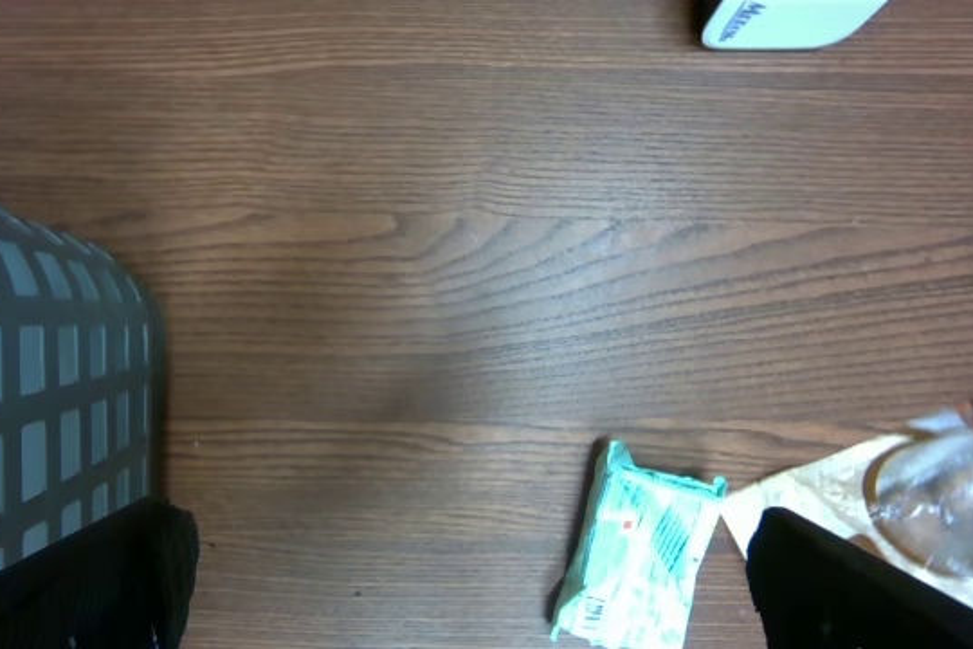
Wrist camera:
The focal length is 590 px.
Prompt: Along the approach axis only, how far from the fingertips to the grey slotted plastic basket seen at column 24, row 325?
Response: 10.5 centimeters

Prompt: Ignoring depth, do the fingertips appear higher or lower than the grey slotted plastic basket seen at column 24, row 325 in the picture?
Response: lower

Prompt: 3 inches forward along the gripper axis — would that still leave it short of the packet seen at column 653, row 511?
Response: yes

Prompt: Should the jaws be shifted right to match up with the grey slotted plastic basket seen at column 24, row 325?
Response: no

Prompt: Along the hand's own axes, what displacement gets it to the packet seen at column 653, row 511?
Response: right 10.5 centimeters, down 16.3 centimeters and forward 17.6 centimeters

